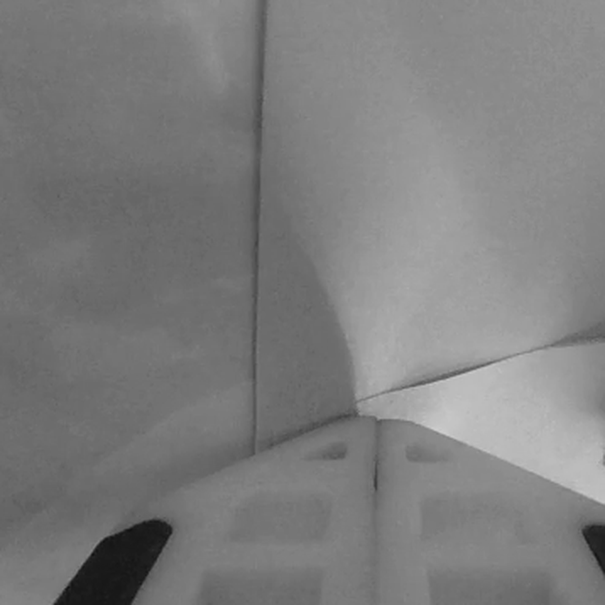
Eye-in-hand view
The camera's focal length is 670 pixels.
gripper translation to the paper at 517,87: Right by 0.019 m, up by 0.047 m, forward by 0.020 m.
